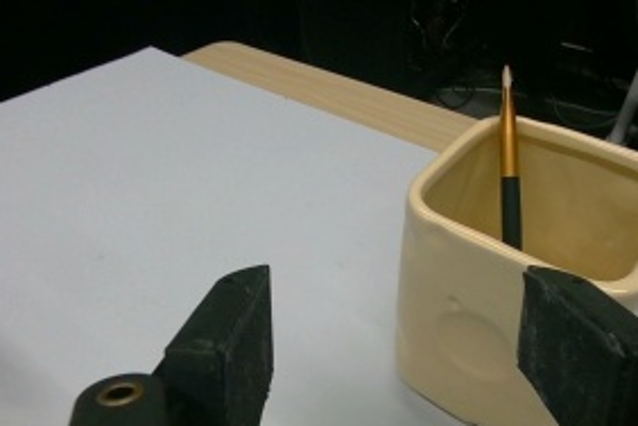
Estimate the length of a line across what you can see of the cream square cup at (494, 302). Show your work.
True size ~ 12.7 cm
Opposite edges: (438, 404), (586, 136)
Size in the image = sqrt((586 - 438)**2 + (404 - 136)**2) = 306 px
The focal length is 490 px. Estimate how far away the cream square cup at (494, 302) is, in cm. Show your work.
Depth = focal length * true size / size in the image = 490 * 12.7 / 306 = 20.3 cm
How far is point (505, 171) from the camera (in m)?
0.20
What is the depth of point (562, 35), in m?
1.71
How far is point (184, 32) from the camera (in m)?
1.49
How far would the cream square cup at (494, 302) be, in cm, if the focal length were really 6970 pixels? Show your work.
Depth = focal length * true size / size in the image = 6970 * 12.7 / 306 = 289.3 cm
